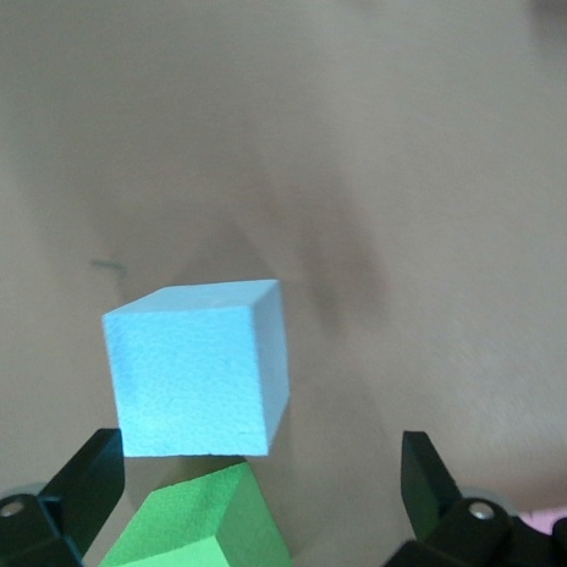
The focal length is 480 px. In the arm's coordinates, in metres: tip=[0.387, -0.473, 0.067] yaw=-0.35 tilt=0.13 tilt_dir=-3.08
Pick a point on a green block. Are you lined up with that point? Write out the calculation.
Green block: pixel (197, 524)
Going straight down, the gripper lands at: (266, 447)
Error right in the picture ≈ -0.036 m
Error up in the picture ≈ -0.050 m
Picture right, in the arm's axes = (cos(yaw), sin(yaw)) = (cos(-0.35), sin(-0.35)) = (0.939, -0.343)
Picture up, in the arm's axes = (-sin(yaw), cos(yaw)) = (0.343, 0.939)
Move = error right × picture right + error up × picture up = -0.036 × (0.939, -0.343) + (-0.050) × (0.343, 0.939) = (-0.051, -0.035) m
Target = tip + move = (0.387, -0.473) + (-0.051, -0.035) = (0.336, -0.508) m
Length of the move = √((-0.051)² + (-0.035)²) = 0.062 m
Lined up (within 0.02 m)? 0.062 ≥ 0.02, so no
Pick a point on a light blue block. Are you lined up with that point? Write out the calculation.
Light blue block: pixel (197, 368)
Going straight down, the gripper lands at: (266, 447)
Error right in the picture ≈ -0.025 m
Error up in the picture ≈ 0.028 m
Picture right, in the arm's axes = (cos(yaw), sin(yaw)) = (cos(-0.35), sin(-0.35)) = (0.939, -0.343)
Picture up, in the arm's axes = (-sin(yaw), cos(yaw)) = (0.343, 0.939)
Move = error right × picture right + error up × picture up = -0.025 × (0.939, -0.343) + 0.028 × (0.343, 0.939) = (-0.014, 0.035) m
Target = tip + move = (0.387, -0.473) + (-0.014, 0.035) = (0.373, -0.438) m
Length of the move = √((-0.014)² + 0.035²) = 0.038 m
Lined up (within 0.02 m)? 0.038 ≥ 0.02, so no
